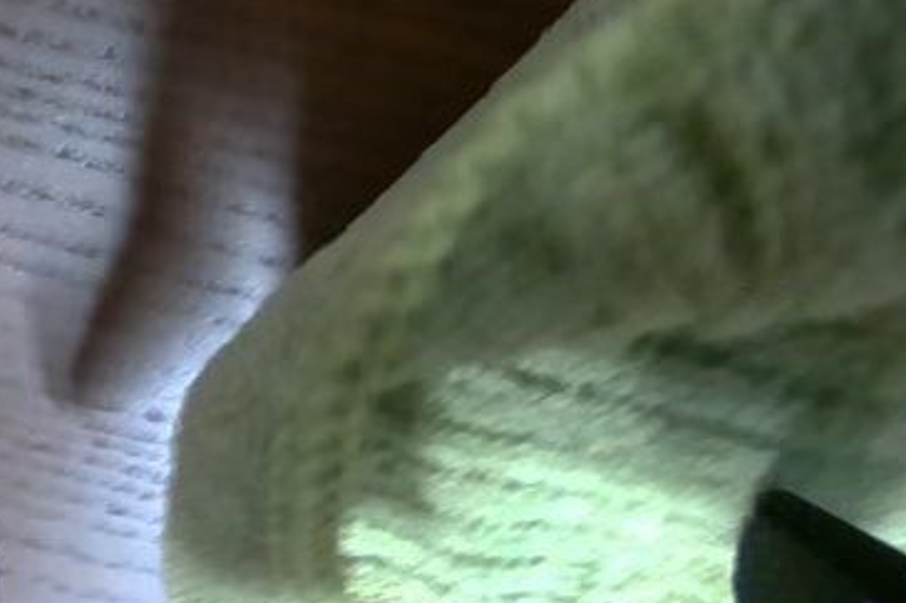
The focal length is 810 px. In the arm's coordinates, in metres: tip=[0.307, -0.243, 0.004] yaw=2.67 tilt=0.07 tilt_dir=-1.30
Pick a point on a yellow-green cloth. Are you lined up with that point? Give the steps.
Yellow-green cloth: pixel (743, 266)
Spot straight below the gripper: (344, 500)
Error right in the picture ≈ 0.043 m
Error up in the picture ≈ 0.033 m
Picture right, in the arm's axes = (cos(yaw), sin(yaw)) = (cos(2.67), sin(2.67)) = (-0.891, 0.454)
Picture up, in the arm's axes = (-sin(yaw), cos(yaw)) = (-0.454, -0.891)
Move = error right × picture right + error up × picture up = 0.043 × (-0.891, 0.454) + 0.033 × (-0.454, -0.891) = (-0.053, -0.010) m
New position = tip + move = (0.307, -0.243) + (-0.053, -0.010) = (0.254, -0.253) m
Distance to move = √((-0.053)² + (-0.010)²) = 0.054 m
Lined up (within 0.02 m)? 0.054 ≥ 0.02, so no
